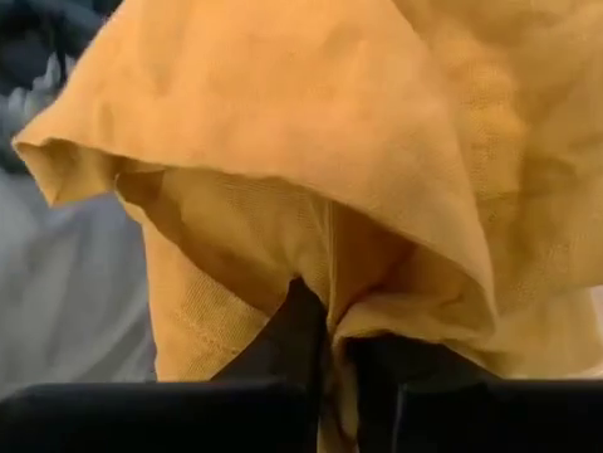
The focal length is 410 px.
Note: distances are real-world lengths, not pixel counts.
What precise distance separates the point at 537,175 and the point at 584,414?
0.08 m

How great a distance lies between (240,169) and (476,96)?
0.07 metres

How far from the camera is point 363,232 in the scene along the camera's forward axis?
0.09 m

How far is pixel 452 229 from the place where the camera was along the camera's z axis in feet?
0.26

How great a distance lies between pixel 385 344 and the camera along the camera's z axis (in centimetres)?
7.0

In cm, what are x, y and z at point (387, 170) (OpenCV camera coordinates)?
(1.6, -1.1, 7.8)

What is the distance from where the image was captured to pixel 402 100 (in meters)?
0.08

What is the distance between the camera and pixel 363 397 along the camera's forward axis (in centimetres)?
7.8

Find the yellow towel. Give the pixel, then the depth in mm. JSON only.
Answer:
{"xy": [339, 308], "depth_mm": 86}

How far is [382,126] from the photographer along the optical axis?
80mm

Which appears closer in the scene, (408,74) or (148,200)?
(408,74)

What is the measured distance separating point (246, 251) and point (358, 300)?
0.03 meters

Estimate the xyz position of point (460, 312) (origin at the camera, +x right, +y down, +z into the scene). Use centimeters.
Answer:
(3.2, 1.8, 8.4)

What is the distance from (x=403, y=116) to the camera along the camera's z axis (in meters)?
0.08

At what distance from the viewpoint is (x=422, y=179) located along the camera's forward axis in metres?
0.08

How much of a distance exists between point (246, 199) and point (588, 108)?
0.09 m
